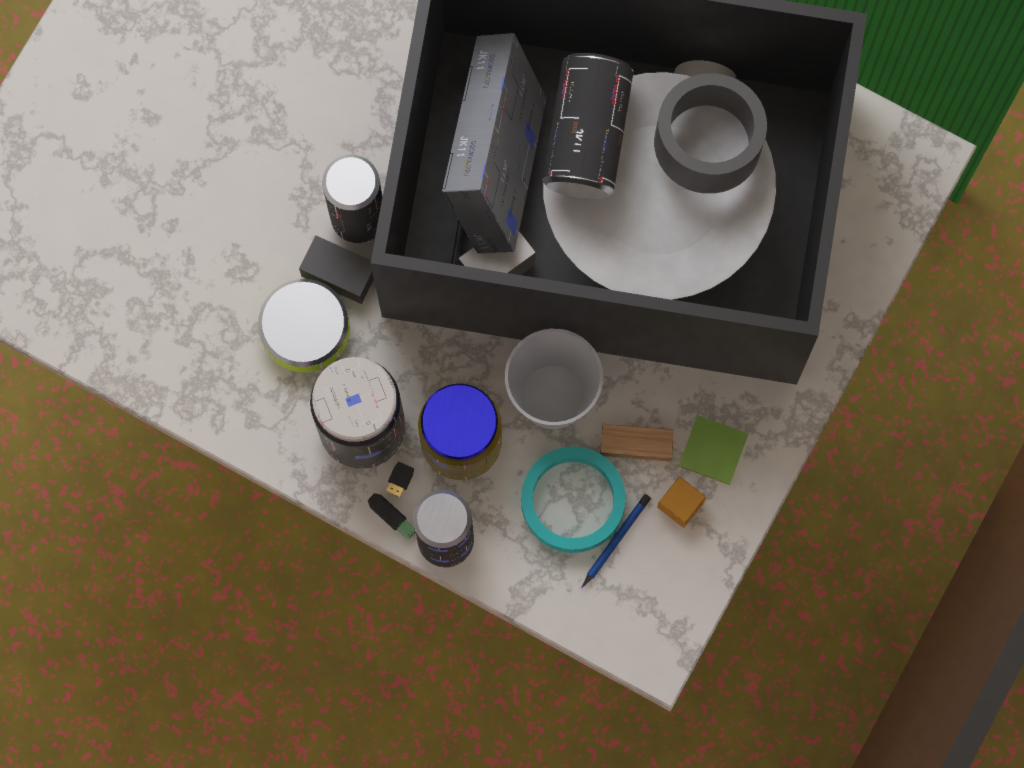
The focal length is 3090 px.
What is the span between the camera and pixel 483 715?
3582 millimetres

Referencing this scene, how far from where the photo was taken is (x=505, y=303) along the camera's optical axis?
280.3 centimetres

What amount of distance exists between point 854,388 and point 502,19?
902mm

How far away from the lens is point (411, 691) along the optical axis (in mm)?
3588

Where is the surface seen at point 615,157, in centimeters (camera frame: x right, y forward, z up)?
(9.4, 281.3, 20.6)

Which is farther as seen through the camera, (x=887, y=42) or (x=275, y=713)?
(x=275, y=713)

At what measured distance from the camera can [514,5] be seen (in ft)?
9.475

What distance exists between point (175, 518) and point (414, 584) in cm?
29.2

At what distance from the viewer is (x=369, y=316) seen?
2951mm

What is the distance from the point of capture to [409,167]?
2852 mm

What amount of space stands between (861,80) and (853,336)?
604 mm

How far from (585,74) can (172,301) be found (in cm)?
46.4

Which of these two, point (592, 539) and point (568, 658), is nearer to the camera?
point (592, 539)

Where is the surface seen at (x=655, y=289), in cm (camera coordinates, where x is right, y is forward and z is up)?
(13.2, 284.3, 8.7)

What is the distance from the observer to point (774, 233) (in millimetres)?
2962

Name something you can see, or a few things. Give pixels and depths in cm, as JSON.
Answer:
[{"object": "cube", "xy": [681, 502], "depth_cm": 288.2}]

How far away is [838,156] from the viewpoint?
2.752 meters
